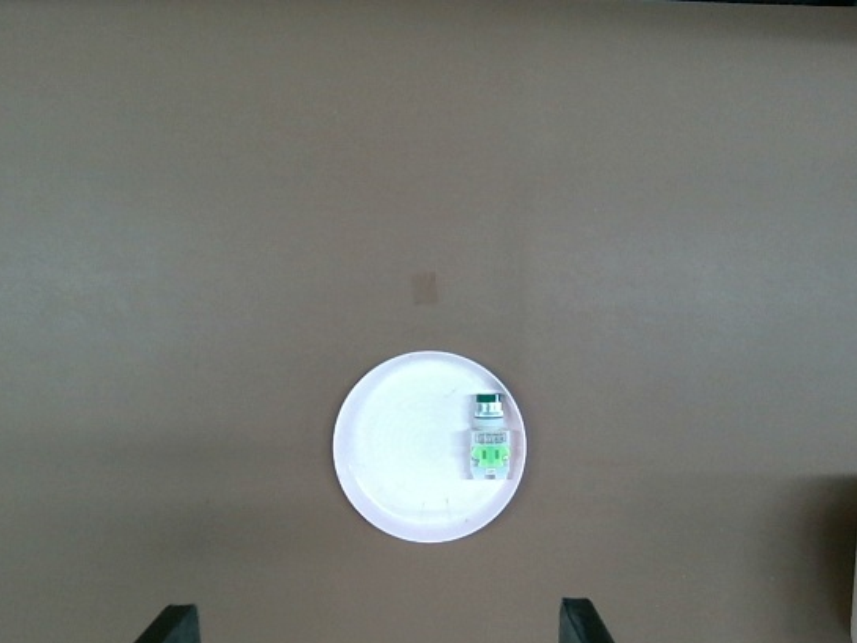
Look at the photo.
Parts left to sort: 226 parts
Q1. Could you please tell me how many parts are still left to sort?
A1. 226 parts

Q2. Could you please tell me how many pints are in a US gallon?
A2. 8 pints

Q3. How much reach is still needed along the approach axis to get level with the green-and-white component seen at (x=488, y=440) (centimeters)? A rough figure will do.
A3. 41 centimetres

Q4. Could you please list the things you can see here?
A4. I can see a round white plate, a small green-and-white component, a brown surface and two dark gripper tips.

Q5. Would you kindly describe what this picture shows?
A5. The picture looks down on a plain brown surface where a small part with green and white areas rests on a round white dish, with two dark gripper fingers at the bottom edge.

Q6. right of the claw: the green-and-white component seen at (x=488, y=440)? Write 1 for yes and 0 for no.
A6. 1

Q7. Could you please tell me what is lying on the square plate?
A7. The plate is actually round, and a small component lies on it.

